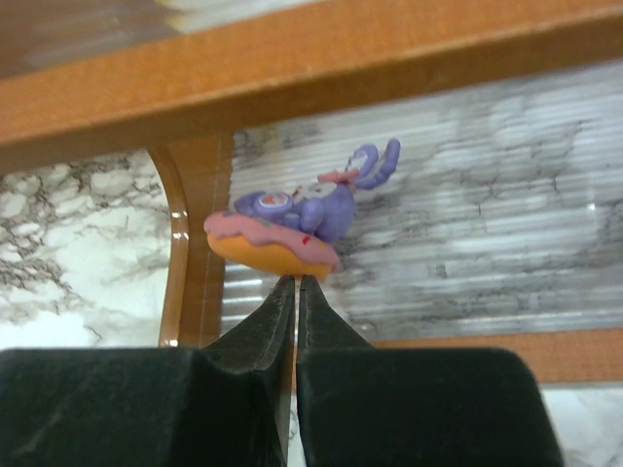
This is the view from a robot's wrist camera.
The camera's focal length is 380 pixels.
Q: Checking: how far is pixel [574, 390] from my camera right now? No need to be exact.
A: 7in
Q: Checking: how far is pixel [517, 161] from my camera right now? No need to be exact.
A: 8in
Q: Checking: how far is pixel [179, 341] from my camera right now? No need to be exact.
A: 7in
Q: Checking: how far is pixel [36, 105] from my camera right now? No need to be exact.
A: 3in
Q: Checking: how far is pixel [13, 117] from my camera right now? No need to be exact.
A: 3in
